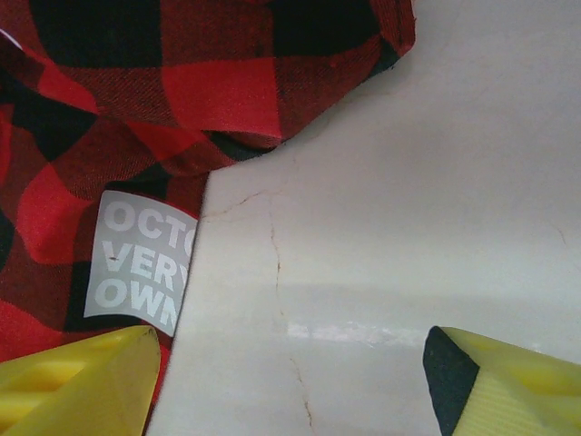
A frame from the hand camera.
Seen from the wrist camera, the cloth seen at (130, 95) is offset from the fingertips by 0.054 m left.
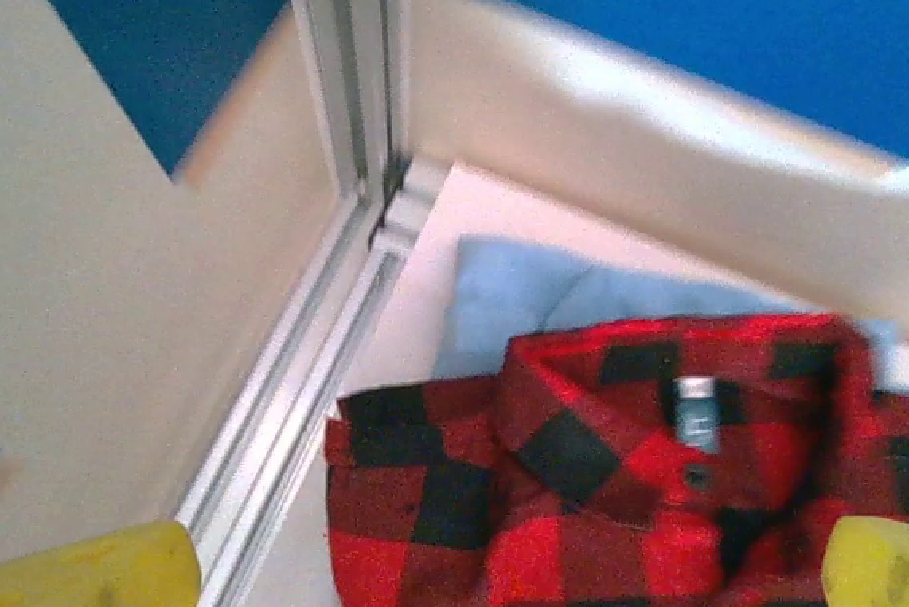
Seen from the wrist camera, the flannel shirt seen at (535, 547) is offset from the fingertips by 0.013 m right.
